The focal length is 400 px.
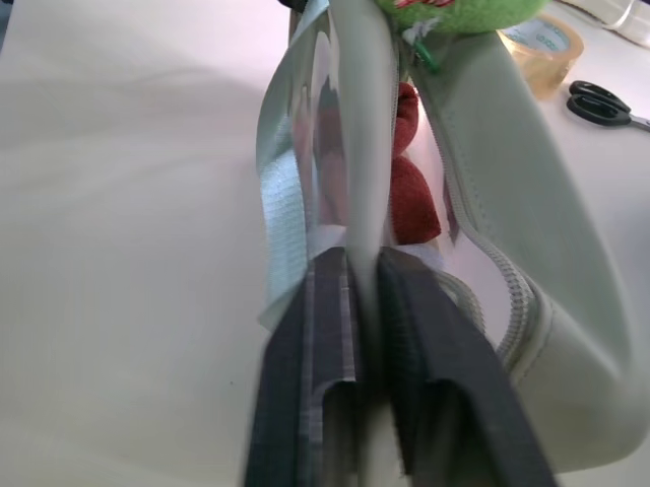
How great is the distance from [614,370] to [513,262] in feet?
0.10

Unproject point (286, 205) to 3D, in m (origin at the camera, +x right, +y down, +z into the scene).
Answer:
(-0.013, -0.014, 0.155)

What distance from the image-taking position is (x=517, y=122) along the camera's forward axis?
0.13 meters

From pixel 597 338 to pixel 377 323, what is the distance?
0.176 feet

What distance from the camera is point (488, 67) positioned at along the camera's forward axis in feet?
0.47

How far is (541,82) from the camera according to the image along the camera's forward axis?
41.0 cm

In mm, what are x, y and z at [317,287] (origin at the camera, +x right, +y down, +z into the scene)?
(0, 8, 71)

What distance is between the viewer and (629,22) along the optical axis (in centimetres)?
51.6

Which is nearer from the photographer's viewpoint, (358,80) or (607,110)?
(358,80)

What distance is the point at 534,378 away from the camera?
0.08 metres

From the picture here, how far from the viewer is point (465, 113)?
0.14 meters

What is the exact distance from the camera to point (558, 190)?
11.6 cm

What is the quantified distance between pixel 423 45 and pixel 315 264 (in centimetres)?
10.9

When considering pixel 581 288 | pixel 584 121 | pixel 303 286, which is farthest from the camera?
pixel 584 121

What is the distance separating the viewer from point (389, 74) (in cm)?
12.2

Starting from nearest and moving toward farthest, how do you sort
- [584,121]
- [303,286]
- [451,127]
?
[303,286]
[451,127]
[584,121]

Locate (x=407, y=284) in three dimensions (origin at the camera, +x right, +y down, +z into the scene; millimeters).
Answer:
(15, 7, 71)

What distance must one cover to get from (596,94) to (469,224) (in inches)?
15.96

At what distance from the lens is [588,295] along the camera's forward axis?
3.79 inches

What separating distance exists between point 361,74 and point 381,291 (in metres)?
0.07

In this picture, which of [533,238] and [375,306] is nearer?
[375,306]

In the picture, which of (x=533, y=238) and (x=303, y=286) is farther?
(x=533, y=238)

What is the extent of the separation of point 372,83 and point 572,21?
1.947ft
